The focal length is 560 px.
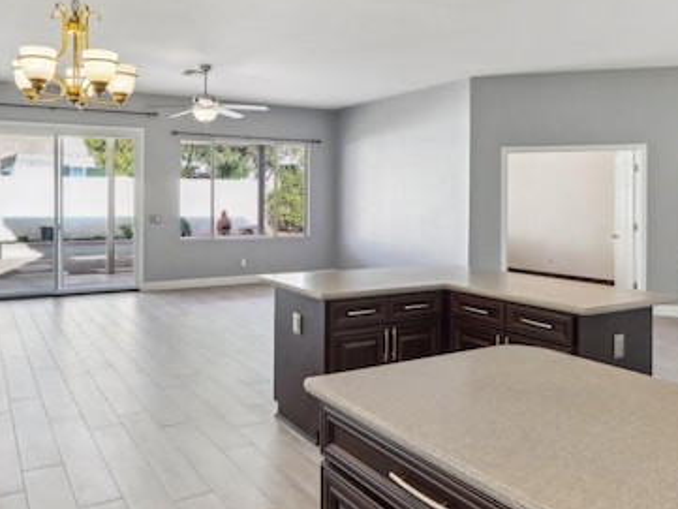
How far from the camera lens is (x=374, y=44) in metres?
5.59

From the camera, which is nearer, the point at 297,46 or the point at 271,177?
the point at 297,46

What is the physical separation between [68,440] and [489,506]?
2798mm

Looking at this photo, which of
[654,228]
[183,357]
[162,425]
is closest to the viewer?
[162,425]

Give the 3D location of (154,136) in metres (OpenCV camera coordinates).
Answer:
(-2.74, -1.76, 8.02)

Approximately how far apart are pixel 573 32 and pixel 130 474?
513 centimetres

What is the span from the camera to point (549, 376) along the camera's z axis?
1739 millimetres

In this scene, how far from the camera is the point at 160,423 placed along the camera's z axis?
11.4ft

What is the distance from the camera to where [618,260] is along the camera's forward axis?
294 inches

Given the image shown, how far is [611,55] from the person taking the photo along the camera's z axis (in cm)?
621

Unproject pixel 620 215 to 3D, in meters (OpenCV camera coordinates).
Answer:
(3.48, -0.52, 7.38)

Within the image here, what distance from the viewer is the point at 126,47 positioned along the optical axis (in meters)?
5.48

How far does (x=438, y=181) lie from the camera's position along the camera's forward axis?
783 cm

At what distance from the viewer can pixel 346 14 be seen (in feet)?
15.2

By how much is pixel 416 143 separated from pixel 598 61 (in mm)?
2540

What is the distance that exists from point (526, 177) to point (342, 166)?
376 centimetres

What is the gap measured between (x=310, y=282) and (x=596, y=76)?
17.6 ft

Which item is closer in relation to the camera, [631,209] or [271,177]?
[631,209]

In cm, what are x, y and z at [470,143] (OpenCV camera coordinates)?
(163, -142, 721)

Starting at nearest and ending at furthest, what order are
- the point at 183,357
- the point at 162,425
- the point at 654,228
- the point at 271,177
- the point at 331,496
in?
the point at 331,496 → the point at 162,425 → the point at 183,357 → the point at 654,228 → the point at 271,177

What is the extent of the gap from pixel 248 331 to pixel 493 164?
12.2 feet

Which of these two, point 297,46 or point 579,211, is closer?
point 297,46

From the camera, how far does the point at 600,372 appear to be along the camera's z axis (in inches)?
70.8
